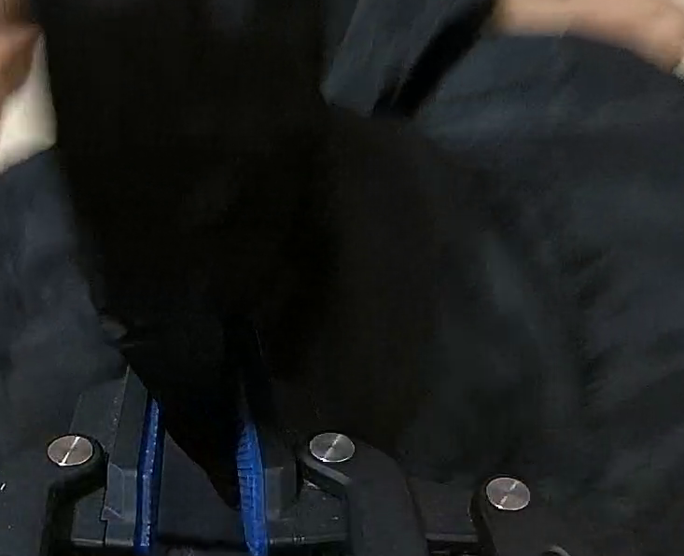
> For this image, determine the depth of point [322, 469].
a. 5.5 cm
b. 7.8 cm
b
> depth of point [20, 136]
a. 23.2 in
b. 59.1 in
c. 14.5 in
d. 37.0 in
c
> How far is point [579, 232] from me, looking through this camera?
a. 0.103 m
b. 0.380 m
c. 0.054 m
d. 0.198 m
d
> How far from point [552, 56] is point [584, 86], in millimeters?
20 mm
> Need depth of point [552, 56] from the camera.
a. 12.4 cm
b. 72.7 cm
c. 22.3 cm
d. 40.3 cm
c
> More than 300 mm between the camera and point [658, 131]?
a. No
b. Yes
a
